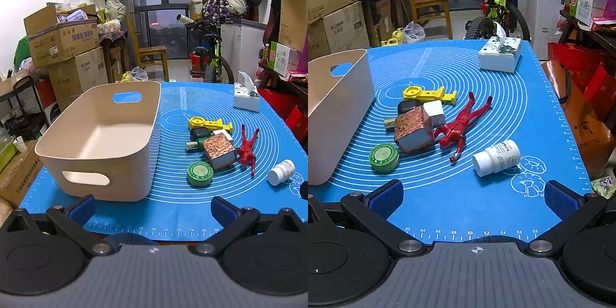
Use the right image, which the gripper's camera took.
<question>Pick the farther one: the blue mat seen at (463, 204) or the red patterned box seen at (413, 130).</question>
<answer>red patterned box</answer>
<question>Of the red figurine seen at (462, 124) and the green round tin seen at (384, 157), which lies nearer to the camera?</question>
<answer>green round tin</answer>
<question>Hey, how wide's the white pill bottle seen at (495, 156), in inches?</question>
<answer>1.5</answer>
